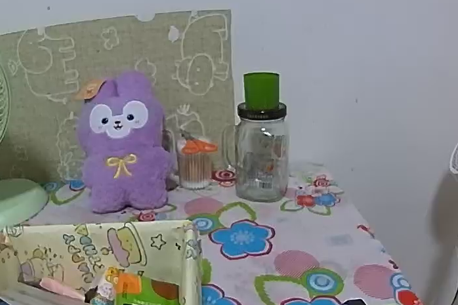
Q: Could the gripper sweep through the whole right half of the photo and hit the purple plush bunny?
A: No
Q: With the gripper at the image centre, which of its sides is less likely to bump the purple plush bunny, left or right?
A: Right
